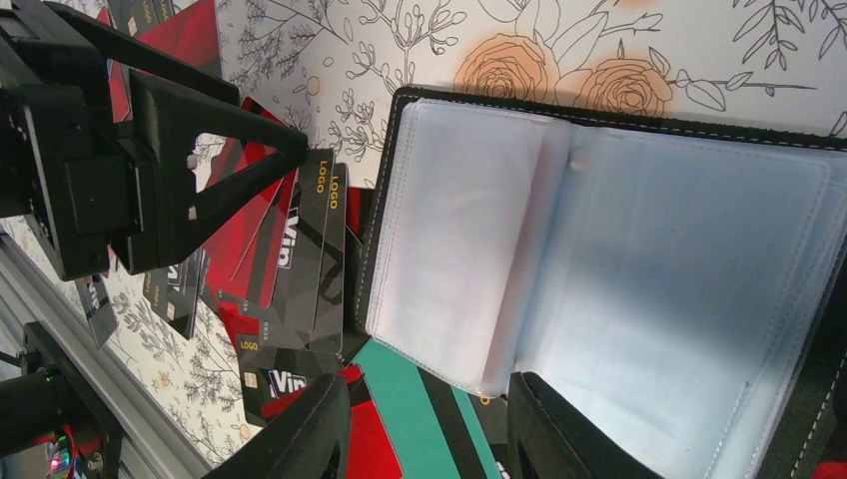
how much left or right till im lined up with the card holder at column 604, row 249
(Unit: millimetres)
50 millimetres to the right
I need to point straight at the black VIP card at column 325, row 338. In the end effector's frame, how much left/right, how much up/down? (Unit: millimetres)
53 millimetres to the left / 59 millimetres down
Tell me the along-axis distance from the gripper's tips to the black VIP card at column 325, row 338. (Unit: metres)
0.095 metres
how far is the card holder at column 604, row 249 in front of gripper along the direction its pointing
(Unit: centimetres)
4.4 centimetres
